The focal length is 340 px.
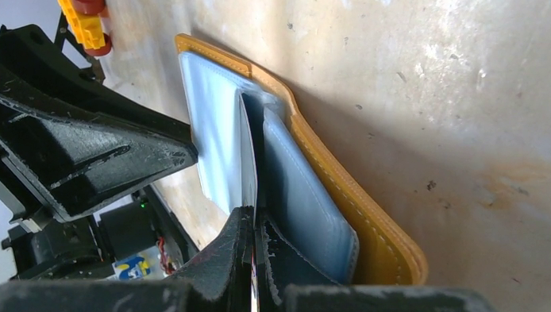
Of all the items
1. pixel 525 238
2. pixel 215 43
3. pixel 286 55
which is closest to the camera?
pixel 525 238

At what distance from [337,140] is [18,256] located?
0.38 m

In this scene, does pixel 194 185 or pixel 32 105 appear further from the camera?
pixel 194 185

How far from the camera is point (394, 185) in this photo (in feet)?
0.32

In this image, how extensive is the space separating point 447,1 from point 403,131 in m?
0.03

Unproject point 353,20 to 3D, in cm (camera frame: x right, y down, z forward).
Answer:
(2.0, -3.5, 9.0)

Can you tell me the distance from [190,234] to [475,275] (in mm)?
291

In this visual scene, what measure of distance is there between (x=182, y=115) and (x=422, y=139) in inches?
7.21

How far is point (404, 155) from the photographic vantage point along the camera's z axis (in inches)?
3.55

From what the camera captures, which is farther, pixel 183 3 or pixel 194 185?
pixel 194 185

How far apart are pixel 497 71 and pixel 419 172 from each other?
30 mm

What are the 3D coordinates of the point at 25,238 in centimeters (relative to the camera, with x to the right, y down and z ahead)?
(-26.4, 8.7, 34.6)

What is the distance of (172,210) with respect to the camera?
0.38 m

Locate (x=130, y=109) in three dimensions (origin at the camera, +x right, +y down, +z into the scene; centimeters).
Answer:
(-8.5, -2.7, 19.9)

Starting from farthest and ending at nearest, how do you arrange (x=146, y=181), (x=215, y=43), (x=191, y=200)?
(x=191, y=200)
(x=146, y=181)
(x=215, y=43)

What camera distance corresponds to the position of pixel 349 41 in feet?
0.31

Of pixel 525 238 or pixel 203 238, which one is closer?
pixel 525 238

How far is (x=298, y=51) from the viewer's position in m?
0.11

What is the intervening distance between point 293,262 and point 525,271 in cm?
5.0

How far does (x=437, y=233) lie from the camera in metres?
0.09

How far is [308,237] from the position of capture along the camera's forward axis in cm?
11.5

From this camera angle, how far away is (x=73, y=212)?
19.0cm

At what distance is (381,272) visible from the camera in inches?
3.82
